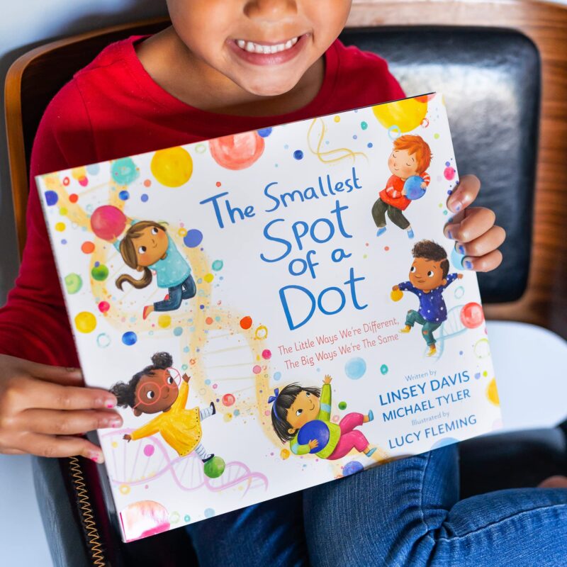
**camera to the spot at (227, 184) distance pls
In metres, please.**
Estimated at 0.618 metres.

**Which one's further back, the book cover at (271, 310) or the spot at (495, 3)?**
It's the spot at (495, 3).

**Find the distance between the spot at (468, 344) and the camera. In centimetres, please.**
It's 68.5 centimetres away.

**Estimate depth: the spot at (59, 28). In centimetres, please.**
The camera is 76.5 centimetres from the spot at (59, 28).

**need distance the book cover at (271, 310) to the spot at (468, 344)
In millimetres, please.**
Just about 147 millimetres.

